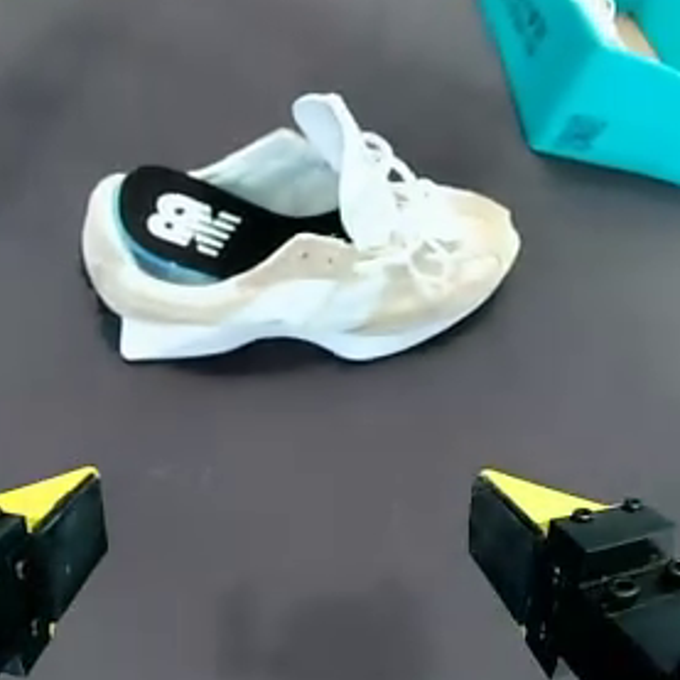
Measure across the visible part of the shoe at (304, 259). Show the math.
Actual span ≈ 14.8 cm
Edge pixels: (256, 141), (345, 359)
Span in pixels = √((345 − 256)² + (359 − 141)²) = 235 px
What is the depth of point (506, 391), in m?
0.345
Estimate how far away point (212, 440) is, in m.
0.317
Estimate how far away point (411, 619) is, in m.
0.275
